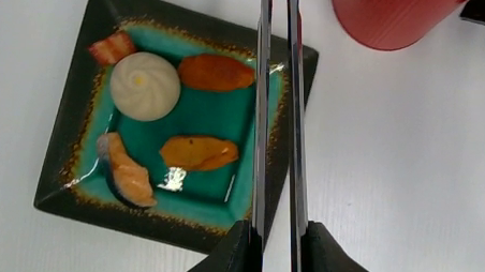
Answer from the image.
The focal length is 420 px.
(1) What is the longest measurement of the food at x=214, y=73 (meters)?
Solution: 0.066
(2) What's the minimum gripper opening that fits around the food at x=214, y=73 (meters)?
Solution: 0.032
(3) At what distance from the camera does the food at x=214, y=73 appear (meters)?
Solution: 0.369
